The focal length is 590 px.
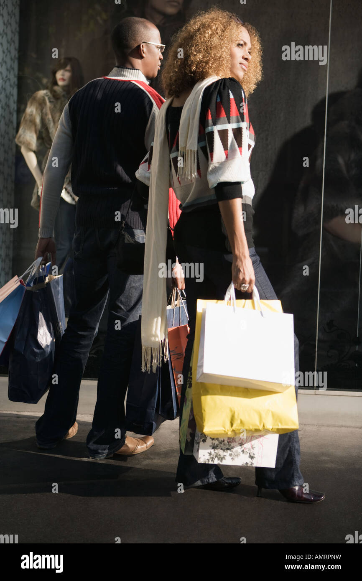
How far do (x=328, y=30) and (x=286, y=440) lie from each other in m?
2.84

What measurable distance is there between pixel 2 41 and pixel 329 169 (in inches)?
97.0

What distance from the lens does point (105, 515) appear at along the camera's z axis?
7.99 feet

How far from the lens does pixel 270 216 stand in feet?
13.6

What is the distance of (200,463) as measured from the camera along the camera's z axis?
8.10ft

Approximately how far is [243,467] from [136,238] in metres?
1.28

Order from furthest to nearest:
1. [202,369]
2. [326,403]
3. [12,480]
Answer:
[326,403] → [12,480] → [202,369]

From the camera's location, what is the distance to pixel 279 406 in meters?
2.20

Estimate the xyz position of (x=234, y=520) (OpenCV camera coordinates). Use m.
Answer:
(0.21, 0.93, 2.40)

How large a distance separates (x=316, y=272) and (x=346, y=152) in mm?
835

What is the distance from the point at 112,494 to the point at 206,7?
3206 mm

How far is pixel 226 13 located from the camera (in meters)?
2.42

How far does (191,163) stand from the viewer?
7.35 feet

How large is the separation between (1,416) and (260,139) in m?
2.54

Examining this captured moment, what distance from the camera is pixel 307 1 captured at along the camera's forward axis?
13.0 ft

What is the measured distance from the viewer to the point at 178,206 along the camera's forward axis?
283 centimetres

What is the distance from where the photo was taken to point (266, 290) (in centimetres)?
239

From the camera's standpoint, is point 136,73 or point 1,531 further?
point 136,73

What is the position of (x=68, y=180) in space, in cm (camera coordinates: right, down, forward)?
(-82, -80, 432)

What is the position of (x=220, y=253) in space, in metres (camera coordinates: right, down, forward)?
(0.15, -0.14, 2.32)

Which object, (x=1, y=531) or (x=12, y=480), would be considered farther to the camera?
(x=12, y=480)

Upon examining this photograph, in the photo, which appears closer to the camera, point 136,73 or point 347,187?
point 136,73

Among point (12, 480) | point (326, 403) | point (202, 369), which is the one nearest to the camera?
point (202, 369)
